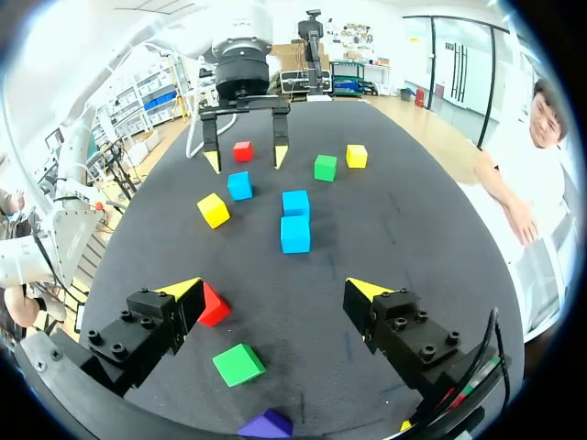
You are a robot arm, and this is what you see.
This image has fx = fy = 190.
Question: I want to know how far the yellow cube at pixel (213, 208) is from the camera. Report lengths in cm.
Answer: 23.9

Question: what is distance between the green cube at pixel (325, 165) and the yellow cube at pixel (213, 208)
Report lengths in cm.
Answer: 17.1

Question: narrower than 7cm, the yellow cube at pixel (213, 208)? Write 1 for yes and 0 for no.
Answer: 1

